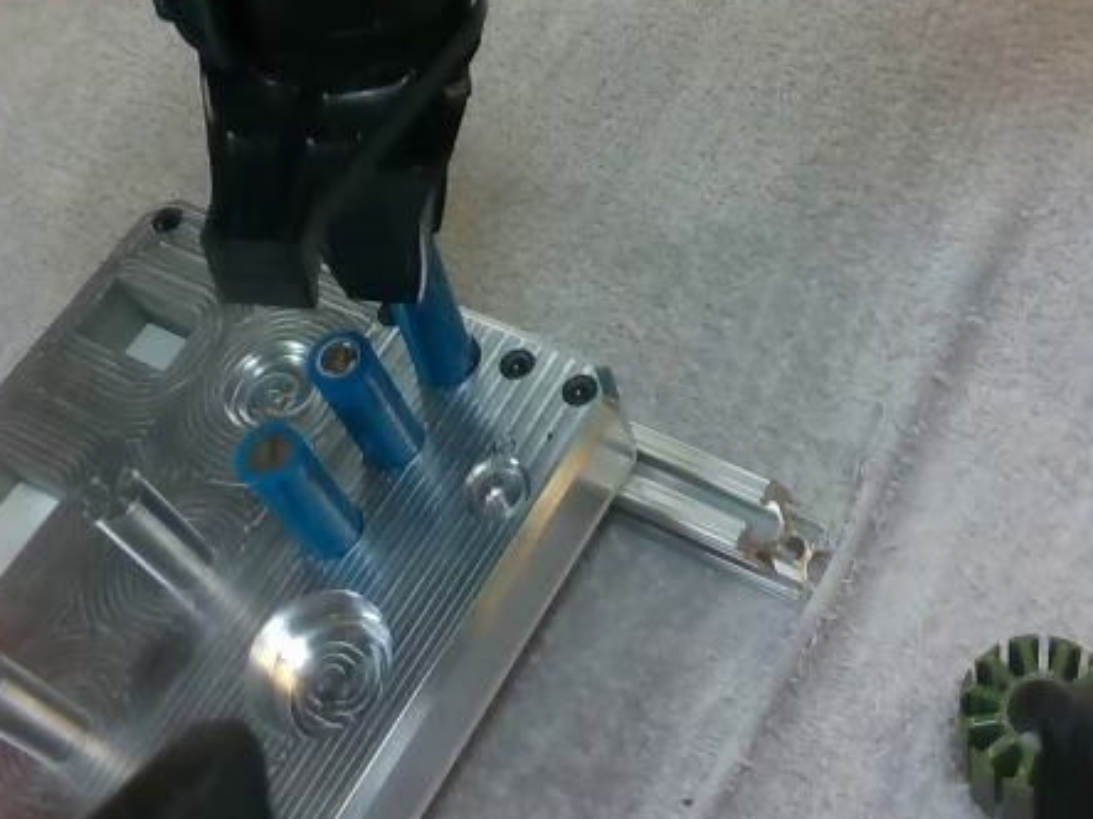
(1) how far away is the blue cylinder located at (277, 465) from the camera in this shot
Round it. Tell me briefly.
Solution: Along the camera's viewing axis, the blue cylinder located at (277, 465) is 38 cm out.
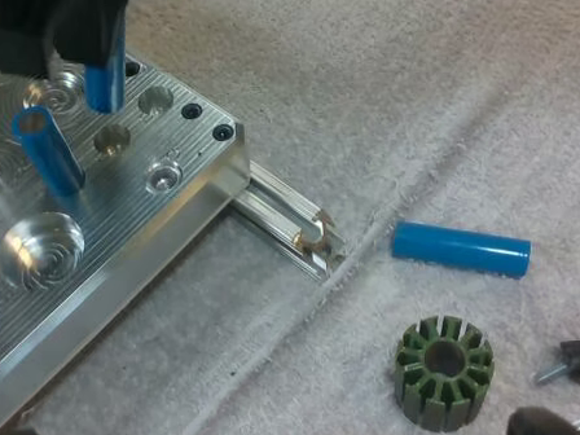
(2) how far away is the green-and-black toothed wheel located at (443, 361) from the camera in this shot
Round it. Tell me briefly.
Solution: Along the camera's viewing axis, the green-and-black toothed wheel located at (443, 361) is 34 cm out.
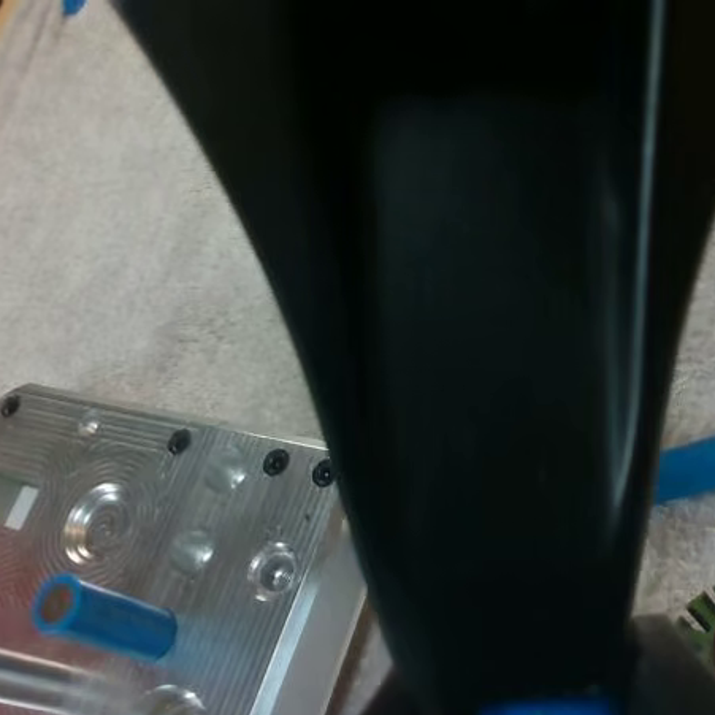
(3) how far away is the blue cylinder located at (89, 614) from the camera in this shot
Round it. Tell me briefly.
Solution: Along the camera's viewing axis, the blue cylinder located at (89, 614) is 30 cm out.
